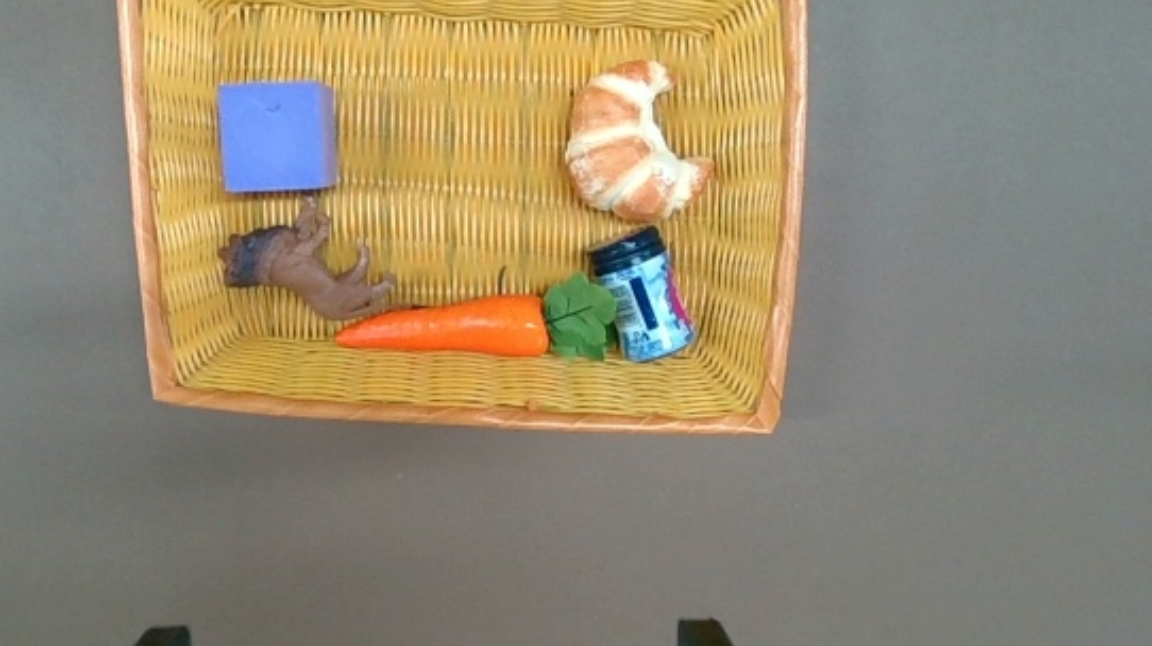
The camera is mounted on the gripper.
After img = np.fliplr(img), which side of the croissant is the purple cube at [279, 128] on, left or right?
1: left
2: right
Answer:
2
Which way, right or left in the camera's view, would the purple cube at [279, 128] move if kicked on the side turned away from the croissant?
1: right
2: left
Answer:
1
From one position equally far from both, which of the basket at [453, 43] or the purple cube at [279, 128] would only fit entirely in the frame at a wider zoom?
1: the purple cube
2: the basket
Answer:
2
